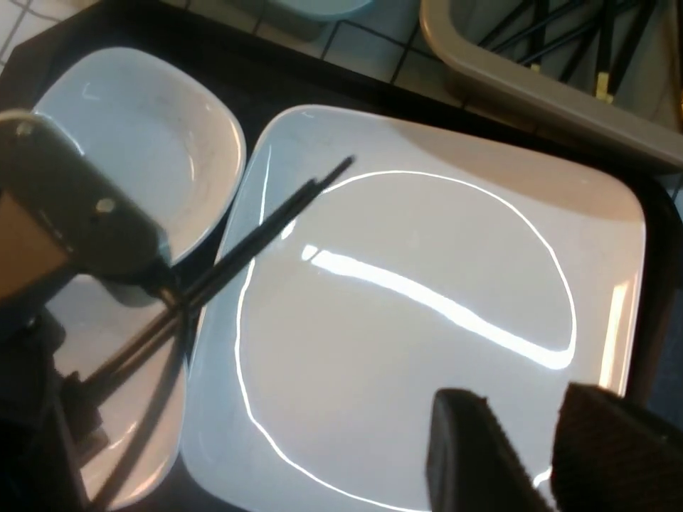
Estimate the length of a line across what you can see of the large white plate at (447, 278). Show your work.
Actual size ≈ 23.6 cm
Opposite edges: (221, 294), (625, 378)
Apparent size = √((625 - 221)² + (378 - 294)²) = 413 px
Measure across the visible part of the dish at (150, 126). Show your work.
Actual size ≈ 12.3 cm
Opposite edges: (83, 58), (224, 211)
Apparent size = √((224 - 83)² + (211 - 58)²) = 208 px
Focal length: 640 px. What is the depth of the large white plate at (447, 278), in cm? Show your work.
Distance = focal length · actual size / apparent size = 640 · 23.6 / 413 = 36.6 cm
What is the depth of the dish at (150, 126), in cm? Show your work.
Distance = focal length · actual size / apparent size = 640 · 12.3 / 208 = 37.8 cm
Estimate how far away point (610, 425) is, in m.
0.10
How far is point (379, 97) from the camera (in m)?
0.40
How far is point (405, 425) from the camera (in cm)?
37.1
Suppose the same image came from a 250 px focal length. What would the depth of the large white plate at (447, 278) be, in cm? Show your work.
Distance = focal length · actual size / apparent size = 250 · 23.6 / 413 = 14.3 cm
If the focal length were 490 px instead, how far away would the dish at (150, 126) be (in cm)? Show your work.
Distance = focal length · actual size / apparent size = 490 · 12.3 / 208 = 29.0 cm
